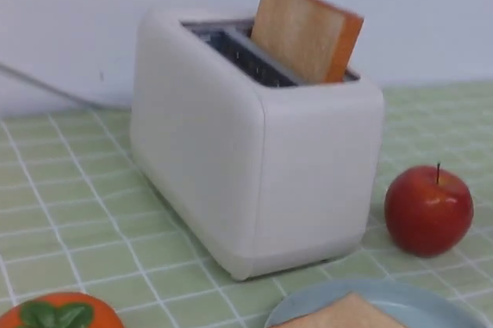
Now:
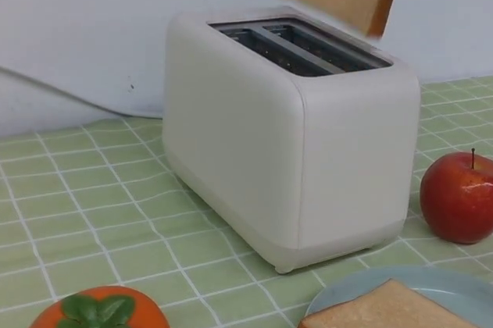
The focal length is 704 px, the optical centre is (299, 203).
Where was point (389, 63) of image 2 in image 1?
[356, 77]
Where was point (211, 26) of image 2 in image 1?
[183, 25]
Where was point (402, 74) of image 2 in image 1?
[368, 89]
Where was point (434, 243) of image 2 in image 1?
[395, 255]
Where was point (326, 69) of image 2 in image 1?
[293, 80]
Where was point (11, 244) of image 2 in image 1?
out of view
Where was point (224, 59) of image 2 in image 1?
[196, 65]
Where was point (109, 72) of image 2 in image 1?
[79, 61]
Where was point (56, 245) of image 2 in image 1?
[17, 241]
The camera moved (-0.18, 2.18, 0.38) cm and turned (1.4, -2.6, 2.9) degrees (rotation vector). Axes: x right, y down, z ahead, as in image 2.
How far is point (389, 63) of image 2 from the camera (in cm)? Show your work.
Same point in image 1: (356, 77)
Lens distortion: small
Corrected for the turn = (356, 77) rotated by (-1.4, 2.6, -2.9) degrees = (382, 91)
Disparity in y = 91 - 63 = 28 px
Pixels from centre = 91 - 203 = -112 px
Depth = (focal length * move down - pixels from centre * move ahead) / disparity = (704 * 2.18 - (-112) * 0.38) / 28 = (1534.72 - (-42.56)) / 28 = 1577.28 / 28 = 56.3 cm
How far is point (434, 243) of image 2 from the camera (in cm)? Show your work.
Same point in image 1: (395, 255)
Lens distortion: small
Corrected for the turn = (395, 255) rotated by (-1.4, 2.6, -2.9) degrees = (431, 267)
Disparity in y = 267 - 243 = 24 px
Pixels from centre = 267 - 203 = 64 px
Depth = (focal length * move down - pixels from centre * move ahead) / disparity = (704 * 2.18 - 64 * 0.38) / 24 = (1534.72 - 24.32) / 24 = 1510.4 / 24 = 62.9 cm
